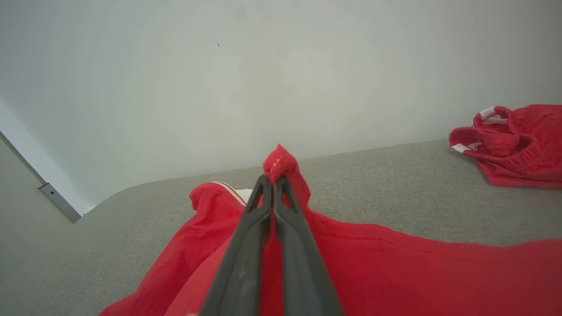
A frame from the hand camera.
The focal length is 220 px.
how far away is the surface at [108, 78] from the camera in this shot 576 mm.
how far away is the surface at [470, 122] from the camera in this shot 416 mm.
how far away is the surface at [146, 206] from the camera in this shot 400 mm.
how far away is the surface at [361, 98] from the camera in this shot 446 mm.
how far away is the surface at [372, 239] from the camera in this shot 180 mm.
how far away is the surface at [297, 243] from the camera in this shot 66 mm.
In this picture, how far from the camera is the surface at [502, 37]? 336 mm.
